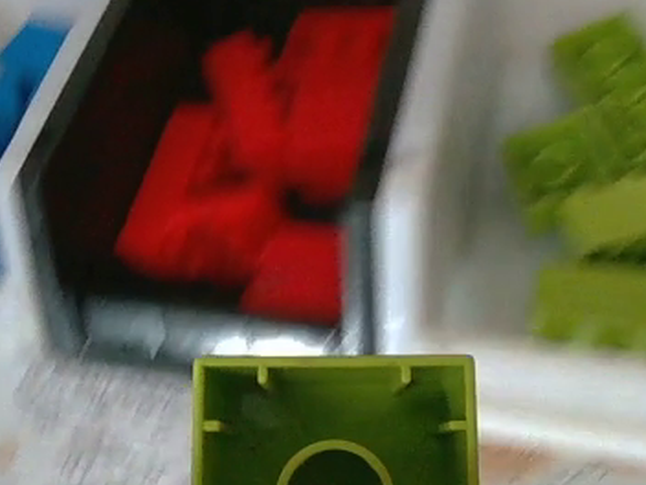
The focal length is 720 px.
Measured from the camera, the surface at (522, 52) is 11.2in away.
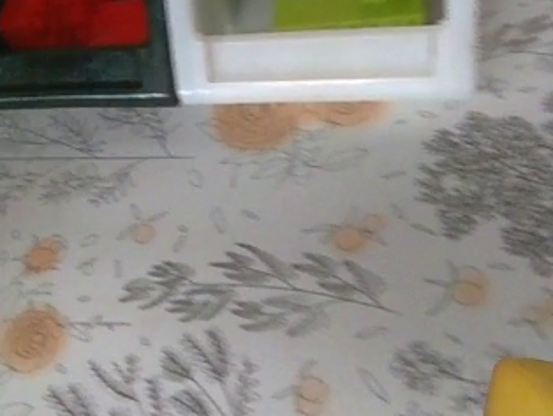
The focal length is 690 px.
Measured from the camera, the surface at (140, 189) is 12.3in away.
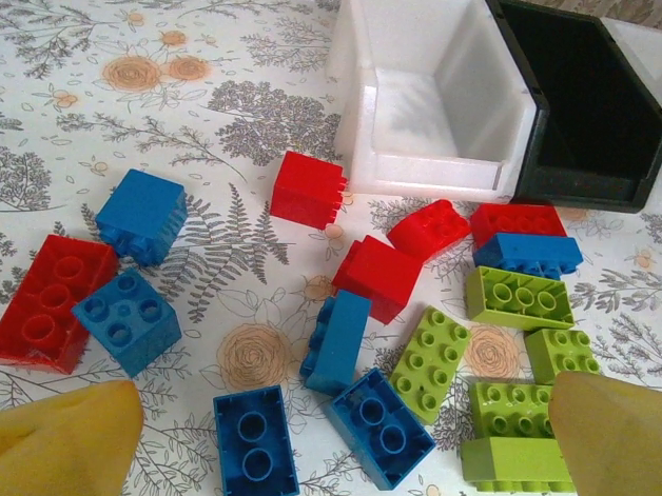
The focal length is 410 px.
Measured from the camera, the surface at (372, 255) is 9.4in away.
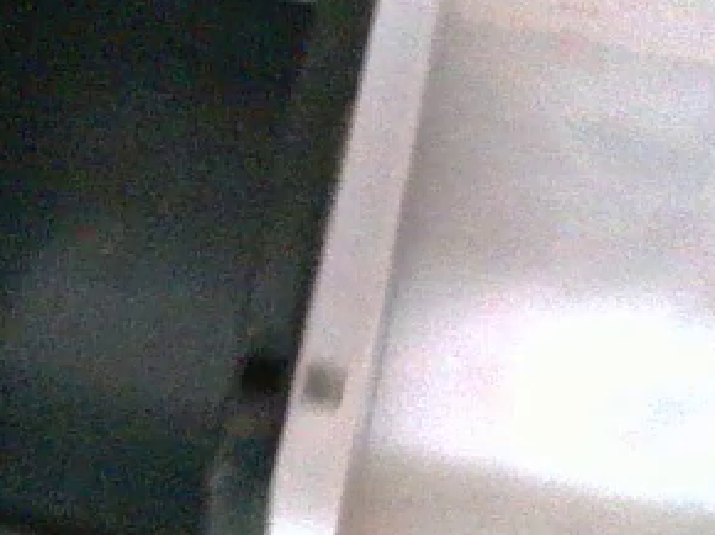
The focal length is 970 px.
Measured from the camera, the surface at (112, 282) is 9.3in away.
